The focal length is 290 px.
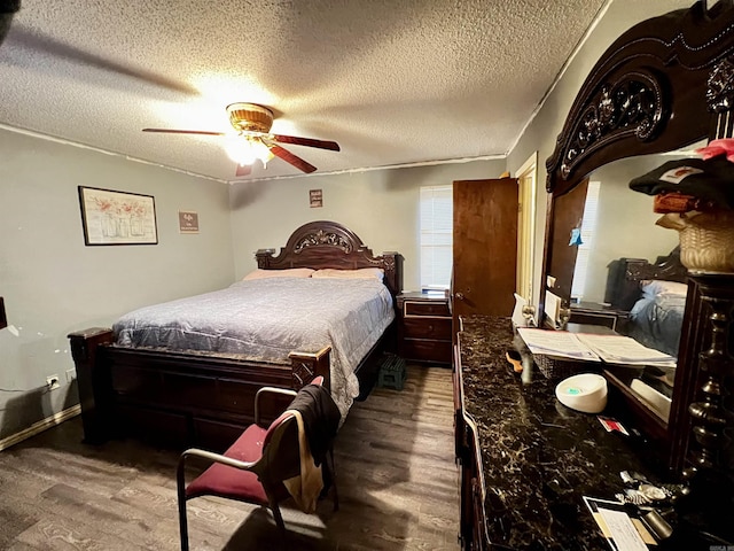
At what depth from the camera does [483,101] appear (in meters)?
2.07

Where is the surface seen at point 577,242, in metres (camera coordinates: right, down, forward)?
(0.94, -0.15, 1.30)

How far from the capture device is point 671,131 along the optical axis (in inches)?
29.8

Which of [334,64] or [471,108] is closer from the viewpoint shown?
[334,64]

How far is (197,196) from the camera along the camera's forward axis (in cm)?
395

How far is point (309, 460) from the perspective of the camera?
1224mm

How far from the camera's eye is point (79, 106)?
202 centimetres

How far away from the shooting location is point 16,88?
5.87ft

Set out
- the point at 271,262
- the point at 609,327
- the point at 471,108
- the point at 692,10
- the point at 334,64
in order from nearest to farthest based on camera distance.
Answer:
1. the point at 692,10
2. the point at 609,327
3. the point at 334,64
4. the point at 471,108
5. the point at 271,262

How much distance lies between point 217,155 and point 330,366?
2675mm

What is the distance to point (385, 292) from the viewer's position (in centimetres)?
347

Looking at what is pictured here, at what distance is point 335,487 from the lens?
1642 millimetres

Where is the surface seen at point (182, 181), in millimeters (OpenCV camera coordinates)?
(-2363, -1200, 3734)

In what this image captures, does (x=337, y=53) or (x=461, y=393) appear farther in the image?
(x=337, y=53)

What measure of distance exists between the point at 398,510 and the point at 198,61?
2.67m

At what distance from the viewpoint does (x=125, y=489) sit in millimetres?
1794

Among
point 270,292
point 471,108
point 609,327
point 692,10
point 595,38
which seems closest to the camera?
point 692,10

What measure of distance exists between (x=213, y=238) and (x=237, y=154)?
94.5 inches

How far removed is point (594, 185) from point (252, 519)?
235cm

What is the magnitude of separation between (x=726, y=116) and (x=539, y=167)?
1.60 m

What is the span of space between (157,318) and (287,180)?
270 cm

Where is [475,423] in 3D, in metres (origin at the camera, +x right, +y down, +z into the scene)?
(0.33, 0.46, 0.90)

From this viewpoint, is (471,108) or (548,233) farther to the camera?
(471,108)
